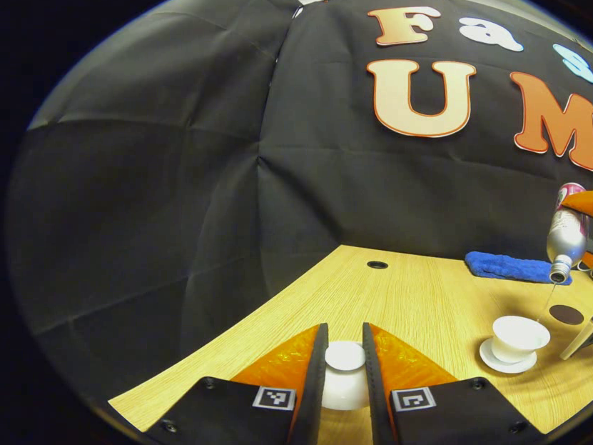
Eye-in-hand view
Camera-to-pixel x=336, y=365 range in inches? Format: JSON
Answer:
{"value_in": 3.7}
Camera-to-pixel x=252, y=381 range in inches? Format: JSON
Answer:
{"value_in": 3.0}
Camera-to-pixel x=242, y=85 range in inches? Format: JSON
Answer:
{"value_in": 21.7}
